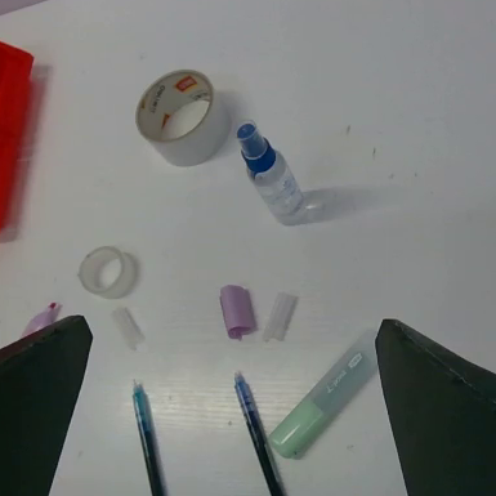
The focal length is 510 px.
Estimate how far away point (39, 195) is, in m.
0.575
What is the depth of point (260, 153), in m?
0.366
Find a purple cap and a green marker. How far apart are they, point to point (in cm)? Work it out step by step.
Purple cap: at (236, 307), depth: about 43.0 cm
Green marker: at (294, 436), depth: about 38.2 cm
Gap across the image: about 10.4 cm
Depth gap = 43.0 - 38.2 = 4.8 cm
Straight-line distance = sqrt(gap across the image^2 + depth gap^2) = sqrt(10.4^2 + 4.8^2) = 11.5 cm
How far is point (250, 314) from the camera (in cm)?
43.5
